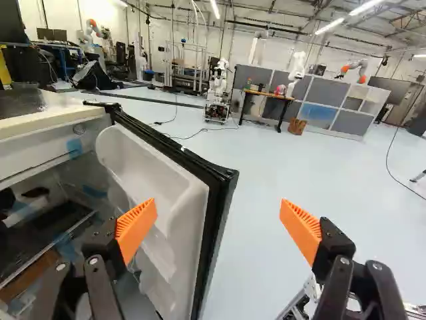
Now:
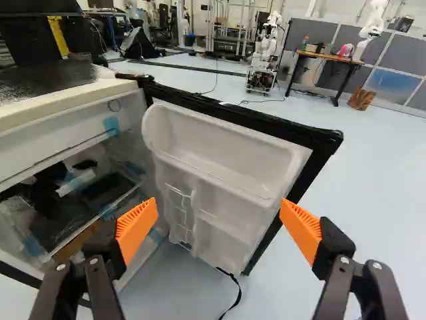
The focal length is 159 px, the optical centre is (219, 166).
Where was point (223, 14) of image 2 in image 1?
[179, 56]
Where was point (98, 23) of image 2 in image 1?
[48, 54]
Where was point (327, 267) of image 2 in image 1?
on the gripper
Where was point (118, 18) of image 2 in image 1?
[71, 51]
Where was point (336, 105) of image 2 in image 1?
[279, 131]
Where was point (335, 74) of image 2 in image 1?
[275, 107]
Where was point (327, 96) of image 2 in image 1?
[272, 124]
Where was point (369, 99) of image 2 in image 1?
[303, 126]
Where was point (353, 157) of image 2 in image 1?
[297, 171]
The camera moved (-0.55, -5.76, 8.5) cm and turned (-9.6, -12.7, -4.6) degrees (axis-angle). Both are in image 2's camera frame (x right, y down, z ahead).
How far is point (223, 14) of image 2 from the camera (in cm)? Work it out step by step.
Same point in image 1: (179, 56)
Lens distortion: small
Without the rotation = (179, 56) rotated by (9.6, 12.7, 4.6) degrees = (223, 13)
Disparity in y = 13 − 14 = -1 px, too small to triangulate
Estimated depth ≈ 582.5 cm
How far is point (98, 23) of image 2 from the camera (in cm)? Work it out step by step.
Same point in image 1: (48, 54)
Lens distortion: too large to triangulate
Estimated depth ≈ 432.0 cm
